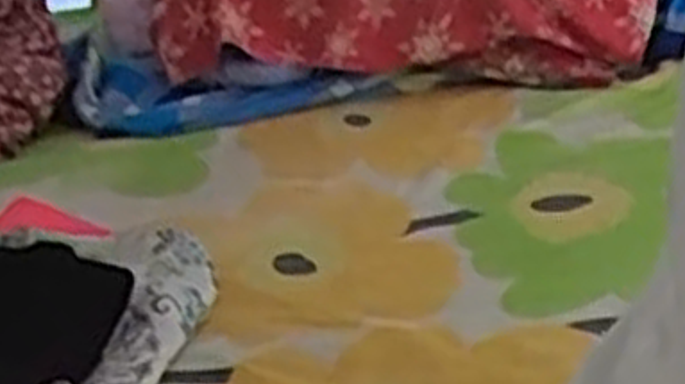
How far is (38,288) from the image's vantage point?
44.85 inches

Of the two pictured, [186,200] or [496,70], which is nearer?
[186,200]

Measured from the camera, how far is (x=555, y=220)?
1239 mm

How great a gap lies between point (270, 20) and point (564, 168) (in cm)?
42.2

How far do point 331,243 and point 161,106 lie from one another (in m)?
0.408

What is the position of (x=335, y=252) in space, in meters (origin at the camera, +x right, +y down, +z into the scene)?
(-0.007, 0.059, 1.276)

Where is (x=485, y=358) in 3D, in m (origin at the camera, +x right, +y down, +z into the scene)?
(0.116, 0.135, 1.062)

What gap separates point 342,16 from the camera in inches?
61.38

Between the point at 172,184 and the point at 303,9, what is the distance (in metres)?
0.280

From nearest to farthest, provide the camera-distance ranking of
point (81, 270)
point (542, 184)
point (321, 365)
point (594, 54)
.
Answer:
point (321, 365)
point (81, 270)
point (542, 184)
point (594, 54)

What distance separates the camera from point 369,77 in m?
1.582

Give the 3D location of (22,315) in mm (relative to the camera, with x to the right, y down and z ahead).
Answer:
(-267, 103, 1118)

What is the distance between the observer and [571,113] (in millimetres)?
1474

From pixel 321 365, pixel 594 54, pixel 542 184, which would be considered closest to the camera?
pixel 321 365

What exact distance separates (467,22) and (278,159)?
271mm

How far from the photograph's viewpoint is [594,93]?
1539mm

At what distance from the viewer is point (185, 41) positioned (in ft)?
5.249

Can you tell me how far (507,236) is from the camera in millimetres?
1226

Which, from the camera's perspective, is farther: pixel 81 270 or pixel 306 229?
pixel 306 229

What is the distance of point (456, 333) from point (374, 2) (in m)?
0.567

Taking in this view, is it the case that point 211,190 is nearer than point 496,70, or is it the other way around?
point 211,190

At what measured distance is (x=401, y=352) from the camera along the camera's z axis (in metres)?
1.084

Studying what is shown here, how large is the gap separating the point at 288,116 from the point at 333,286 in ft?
1.351
